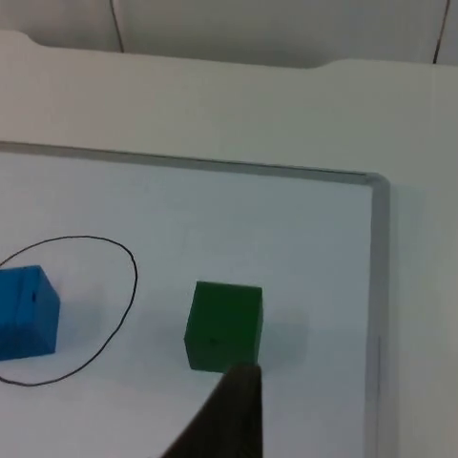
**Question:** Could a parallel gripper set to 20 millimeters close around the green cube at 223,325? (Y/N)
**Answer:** N

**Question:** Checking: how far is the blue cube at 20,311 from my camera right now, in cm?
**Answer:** 41.4

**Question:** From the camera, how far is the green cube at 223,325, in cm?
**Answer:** 40.9

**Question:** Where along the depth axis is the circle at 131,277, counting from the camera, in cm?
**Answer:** 49.6

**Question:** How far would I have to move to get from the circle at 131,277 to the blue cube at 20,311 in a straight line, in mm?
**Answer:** 100

